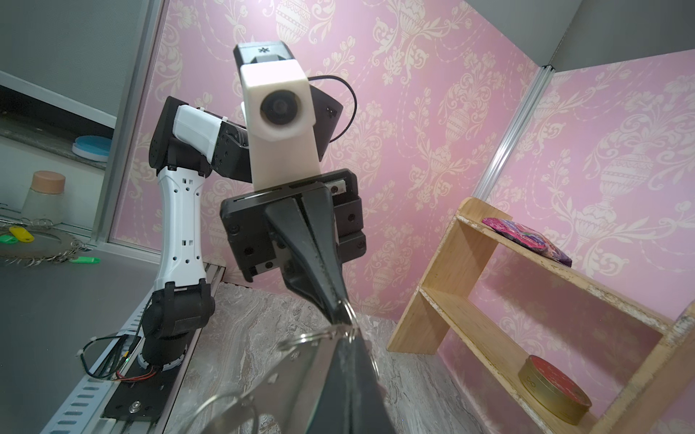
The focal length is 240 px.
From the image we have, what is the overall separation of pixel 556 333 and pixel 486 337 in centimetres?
17.4

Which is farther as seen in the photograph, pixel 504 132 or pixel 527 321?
pixel 504 132

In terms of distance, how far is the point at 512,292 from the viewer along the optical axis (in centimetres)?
70.0

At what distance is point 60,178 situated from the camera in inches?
23.10

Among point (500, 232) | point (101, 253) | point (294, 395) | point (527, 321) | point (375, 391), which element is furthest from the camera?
point (527, 321)

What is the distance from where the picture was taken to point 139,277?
57.0 cm

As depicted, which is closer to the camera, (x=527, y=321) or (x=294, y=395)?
(x=294, y=395)

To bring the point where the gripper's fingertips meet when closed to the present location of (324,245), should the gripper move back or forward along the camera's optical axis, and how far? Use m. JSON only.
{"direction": "forward", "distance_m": 0.045}

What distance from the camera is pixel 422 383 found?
26.22 inches

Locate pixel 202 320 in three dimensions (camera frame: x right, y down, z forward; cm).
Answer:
(-24.5, 17.1, 40.6)

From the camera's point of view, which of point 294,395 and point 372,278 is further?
point 372,278

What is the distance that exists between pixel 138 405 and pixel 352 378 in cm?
46.9

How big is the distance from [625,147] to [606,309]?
35.8 centimetres

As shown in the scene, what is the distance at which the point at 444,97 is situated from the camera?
763mm

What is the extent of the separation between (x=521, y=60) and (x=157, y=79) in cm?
104.5

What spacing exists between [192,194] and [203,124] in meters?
0.13

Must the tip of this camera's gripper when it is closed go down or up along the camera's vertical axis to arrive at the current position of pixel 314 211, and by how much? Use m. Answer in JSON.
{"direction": "up", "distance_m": 0.051}

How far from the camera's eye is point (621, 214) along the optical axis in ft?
1.79

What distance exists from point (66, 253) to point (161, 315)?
37.2cm

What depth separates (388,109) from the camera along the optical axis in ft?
2.40

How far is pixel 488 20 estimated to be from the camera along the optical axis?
2.381 feet

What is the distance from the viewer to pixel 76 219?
627 millimetres

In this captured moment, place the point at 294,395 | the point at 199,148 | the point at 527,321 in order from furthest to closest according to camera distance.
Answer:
the point at 527,321 > the point at 199,148 > the point at 294,395

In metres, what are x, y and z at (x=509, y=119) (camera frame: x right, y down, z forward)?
(0.551, -0.296, 0.842)

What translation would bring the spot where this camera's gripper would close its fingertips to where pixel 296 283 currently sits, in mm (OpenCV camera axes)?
(-35, -4, 72)

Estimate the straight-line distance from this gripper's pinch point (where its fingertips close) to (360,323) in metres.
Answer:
0.75

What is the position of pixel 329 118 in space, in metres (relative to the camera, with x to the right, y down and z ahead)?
(-0.019, -0.085, 0.238)
